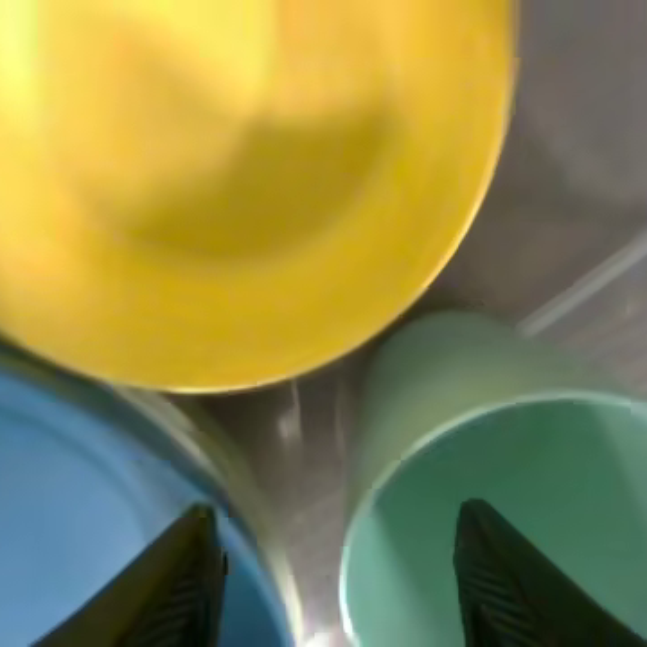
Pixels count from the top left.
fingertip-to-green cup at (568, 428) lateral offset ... right 6.9 cm
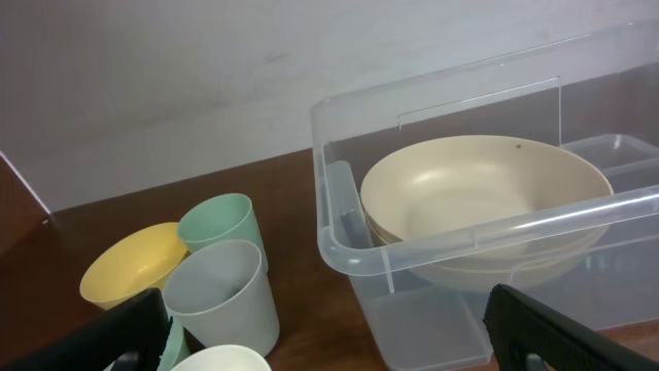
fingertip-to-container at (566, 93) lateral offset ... right 27.8 cm
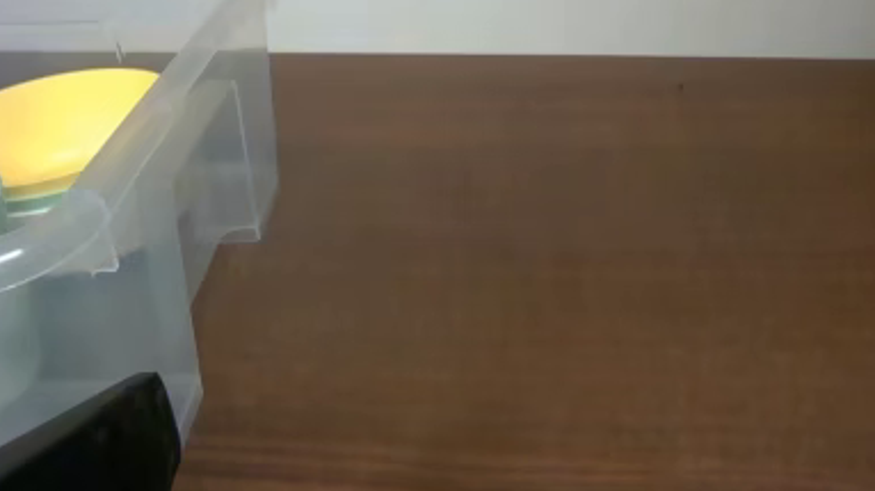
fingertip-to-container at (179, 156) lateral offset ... left 13.0 cm
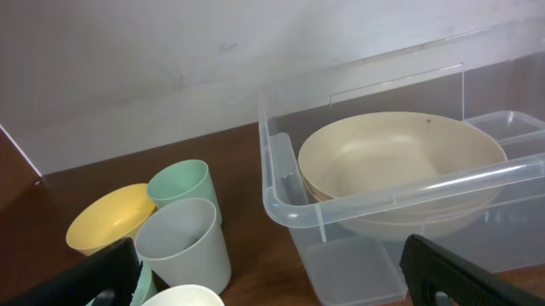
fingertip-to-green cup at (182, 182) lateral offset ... left 11.9 cm
